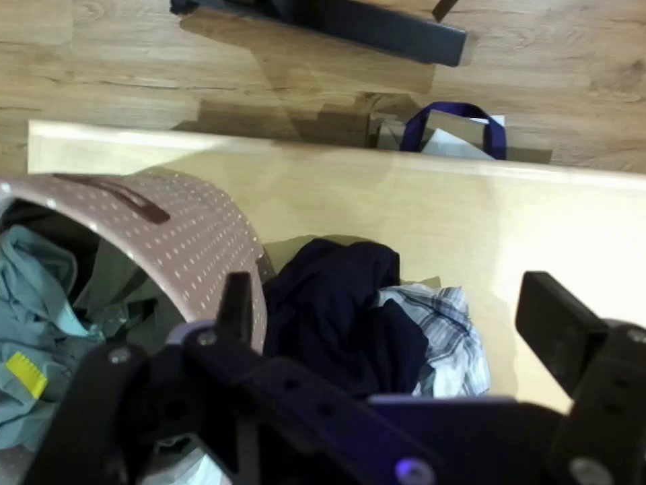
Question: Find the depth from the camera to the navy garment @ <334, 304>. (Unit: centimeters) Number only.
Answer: 64.4

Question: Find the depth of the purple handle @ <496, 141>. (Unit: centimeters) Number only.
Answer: 101.9

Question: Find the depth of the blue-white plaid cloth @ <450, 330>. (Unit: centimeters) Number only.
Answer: 69.9

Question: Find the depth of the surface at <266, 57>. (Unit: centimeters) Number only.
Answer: 122.9

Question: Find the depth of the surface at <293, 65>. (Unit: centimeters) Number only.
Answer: 123.4

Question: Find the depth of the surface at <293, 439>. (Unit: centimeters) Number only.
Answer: 8.1

